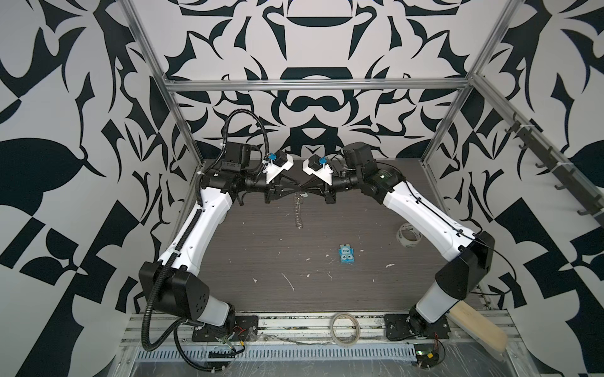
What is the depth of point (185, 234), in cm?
45.2
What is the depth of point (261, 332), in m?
0.75
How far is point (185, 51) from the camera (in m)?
0.86
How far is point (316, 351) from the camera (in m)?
0.72
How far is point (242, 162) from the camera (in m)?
0.61
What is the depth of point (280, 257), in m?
0.91
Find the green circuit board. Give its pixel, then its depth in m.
(427, 356), 0.717 m
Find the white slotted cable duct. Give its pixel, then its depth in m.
(254, 352), 0.716 m
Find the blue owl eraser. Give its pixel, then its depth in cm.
(347, 253), 89.9 cm
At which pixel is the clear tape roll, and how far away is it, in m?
(357, 322), 0.762 m
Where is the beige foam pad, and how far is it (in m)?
(496, 338), 0.713 m
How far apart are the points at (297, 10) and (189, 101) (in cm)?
56.8
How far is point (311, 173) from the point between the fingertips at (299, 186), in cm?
9.3
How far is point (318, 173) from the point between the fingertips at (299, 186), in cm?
10.3
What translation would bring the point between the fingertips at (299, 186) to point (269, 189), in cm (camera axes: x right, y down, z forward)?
-7.5, 0.7, -8.6
